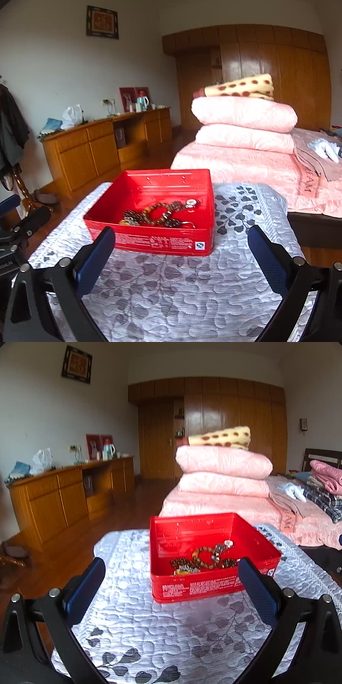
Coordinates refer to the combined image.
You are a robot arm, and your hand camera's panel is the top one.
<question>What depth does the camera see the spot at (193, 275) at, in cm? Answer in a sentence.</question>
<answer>From where the picture was taken, the spot at (193, 275) is about 21.9cm away.</answer>
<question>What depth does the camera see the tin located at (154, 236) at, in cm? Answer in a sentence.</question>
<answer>From where the picture was taken, the tin located at (154, 236) is about 24.8cm away.</answer>
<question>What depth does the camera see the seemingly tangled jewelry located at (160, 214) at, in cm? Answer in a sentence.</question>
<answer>From where the picture was taken, the seemingly tangled jewelry located at (160, 214) is about 36.9cm away.</answer>
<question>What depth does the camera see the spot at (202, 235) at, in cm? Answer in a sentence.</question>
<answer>From where the picture was taken, the spot at (202, 235) is about 23.2cm away.</answer>
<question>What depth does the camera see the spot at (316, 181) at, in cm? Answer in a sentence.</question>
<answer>From where the picture was taken, the spot at (316, 181) is about 55.6cm away.</answer>
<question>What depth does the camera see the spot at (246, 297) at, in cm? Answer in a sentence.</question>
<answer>From where the picture was taken, the spot at (246, 297) is about 16.4cm away.</answer>
